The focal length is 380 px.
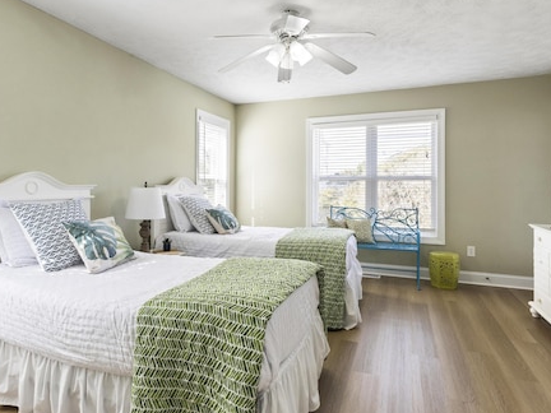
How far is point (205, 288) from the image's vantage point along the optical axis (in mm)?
1791

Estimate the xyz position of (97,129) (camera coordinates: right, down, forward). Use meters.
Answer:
(-1.56, -0.68, 3.18)

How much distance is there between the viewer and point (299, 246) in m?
3.43

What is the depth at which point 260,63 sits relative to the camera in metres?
3.84

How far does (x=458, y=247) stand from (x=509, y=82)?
2.08 m

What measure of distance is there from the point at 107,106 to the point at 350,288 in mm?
2695

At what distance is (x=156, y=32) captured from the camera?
3.02 metres

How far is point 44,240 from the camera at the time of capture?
2248mm

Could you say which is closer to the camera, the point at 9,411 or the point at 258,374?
the point at 258,374

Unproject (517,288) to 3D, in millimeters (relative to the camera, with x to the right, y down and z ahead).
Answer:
(2807, 946, 4742)

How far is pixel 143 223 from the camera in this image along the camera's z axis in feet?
11.2

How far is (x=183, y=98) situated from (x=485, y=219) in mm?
3957

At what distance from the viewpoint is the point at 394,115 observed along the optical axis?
5056 mm

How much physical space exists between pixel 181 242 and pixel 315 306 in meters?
1.85

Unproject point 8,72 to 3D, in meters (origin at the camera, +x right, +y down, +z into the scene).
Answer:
(-1.82, -0.91, 2.40)

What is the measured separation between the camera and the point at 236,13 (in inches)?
106

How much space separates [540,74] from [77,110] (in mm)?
4931

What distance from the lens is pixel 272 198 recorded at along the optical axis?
5.71 m

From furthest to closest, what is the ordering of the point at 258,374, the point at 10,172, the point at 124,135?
the point at 124,135, the point at 10,172, the point at 258,374

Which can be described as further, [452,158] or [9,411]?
[452,158]

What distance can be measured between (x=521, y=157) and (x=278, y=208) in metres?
3.08

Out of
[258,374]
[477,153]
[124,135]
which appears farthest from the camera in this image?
[477,153]

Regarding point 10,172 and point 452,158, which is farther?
point 452,158
